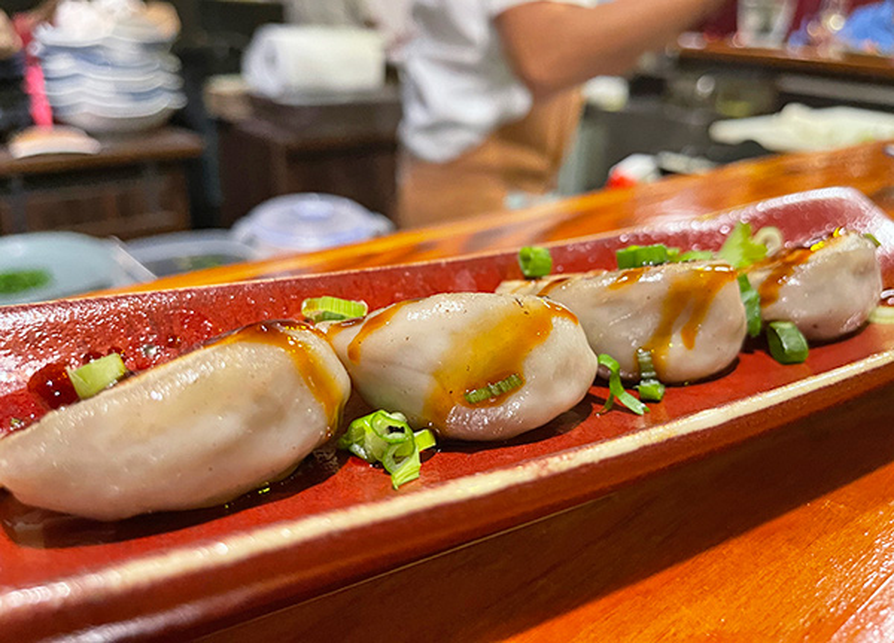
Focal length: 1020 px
I'm curious how long the paper towel roll is. Tell me briefly.
That's around 0.25 m.

How much distance separates the camera from the paper towel roll? Tell me briefly.
Estimated at 1.80 m.

So how far away from us is the dark wooden cabinet at pixel 312,152 in this picture? Tell me briefly.
Roughly 1.75 m.

